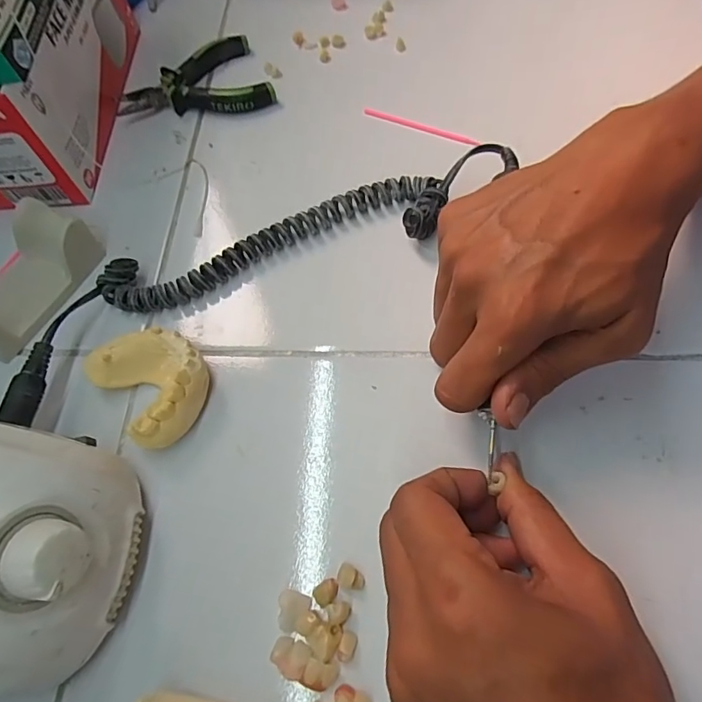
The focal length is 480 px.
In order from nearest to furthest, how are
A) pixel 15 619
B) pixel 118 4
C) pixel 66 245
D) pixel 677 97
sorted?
pixel 15 619 < pixel 677 97 < pixel 66 245 < pixel 118 4

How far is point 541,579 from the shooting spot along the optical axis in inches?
7.17

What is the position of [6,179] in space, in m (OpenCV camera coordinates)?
(-0.221, -0.110, 0.310)

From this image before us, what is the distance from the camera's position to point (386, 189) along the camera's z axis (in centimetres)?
31.4

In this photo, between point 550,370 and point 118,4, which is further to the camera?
point 118,4

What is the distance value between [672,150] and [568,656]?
0.203 metres

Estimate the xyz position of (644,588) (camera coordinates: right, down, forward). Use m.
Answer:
(0.133, 0.108, 0.219)

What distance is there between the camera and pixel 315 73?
38.5 centimetres

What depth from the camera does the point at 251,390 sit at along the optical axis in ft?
0.906

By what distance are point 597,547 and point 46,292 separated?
0.337 m

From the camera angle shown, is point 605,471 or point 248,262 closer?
point 605,471

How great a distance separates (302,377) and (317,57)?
0.899ft

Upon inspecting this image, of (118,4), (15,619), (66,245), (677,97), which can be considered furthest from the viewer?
(118,4)

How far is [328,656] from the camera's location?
21.1 cm

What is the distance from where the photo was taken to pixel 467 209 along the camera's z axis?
0.238 m

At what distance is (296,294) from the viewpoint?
315 millimetres

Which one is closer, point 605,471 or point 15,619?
point 15,619

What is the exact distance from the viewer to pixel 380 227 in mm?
314

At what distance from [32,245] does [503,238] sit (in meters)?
0.285

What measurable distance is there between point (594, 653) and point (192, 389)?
20.4 centimetres

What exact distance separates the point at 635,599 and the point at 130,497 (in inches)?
9.28

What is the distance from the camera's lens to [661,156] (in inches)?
8.19

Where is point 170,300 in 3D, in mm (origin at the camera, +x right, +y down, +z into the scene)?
(-109, -31, 293)
